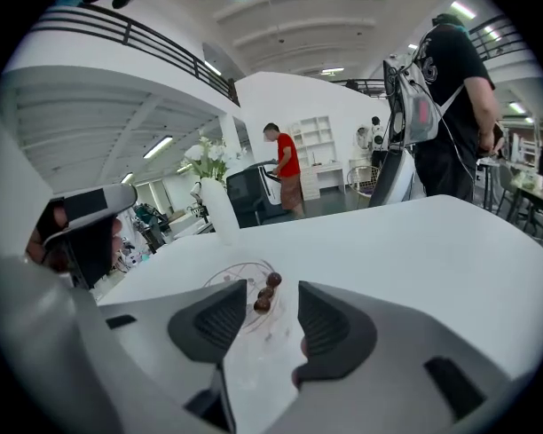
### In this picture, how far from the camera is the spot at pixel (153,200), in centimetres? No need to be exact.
It's about 532 cm away.

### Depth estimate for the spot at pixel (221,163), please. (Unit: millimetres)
About 332 mm from the camera.

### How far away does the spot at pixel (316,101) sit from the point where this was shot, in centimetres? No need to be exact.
269 cm.

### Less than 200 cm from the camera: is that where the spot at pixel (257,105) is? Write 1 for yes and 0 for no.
0

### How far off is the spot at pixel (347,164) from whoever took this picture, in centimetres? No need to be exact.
The spot at pixel (347,164) sits about 314 cm away.

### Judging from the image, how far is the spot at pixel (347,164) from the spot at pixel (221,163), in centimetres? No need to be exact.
Just about 374 cm.

